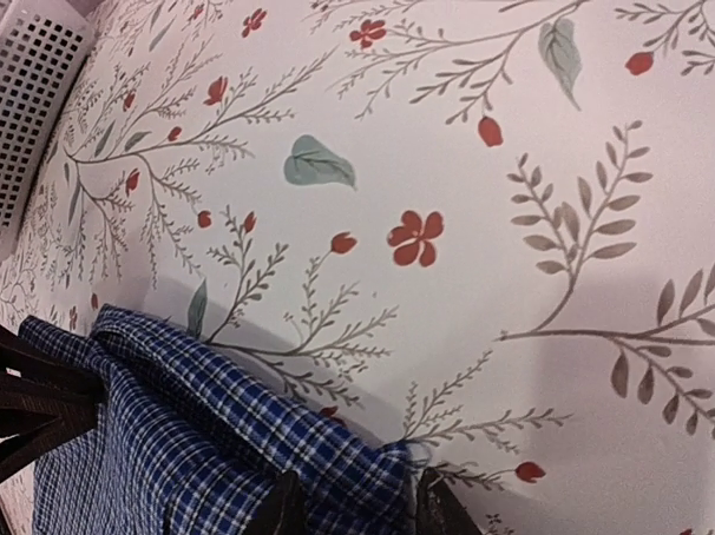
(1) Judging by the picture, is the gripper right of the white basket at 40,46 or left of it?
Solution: right
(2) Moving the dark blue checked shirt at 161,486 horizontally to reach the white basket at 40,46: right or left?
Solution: left
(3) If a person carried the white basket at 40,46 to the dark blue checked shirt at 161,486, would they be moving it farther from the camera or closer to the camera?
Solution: closer
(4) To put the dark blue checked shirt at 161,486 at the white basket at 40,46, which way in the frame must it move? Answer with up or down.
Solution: up
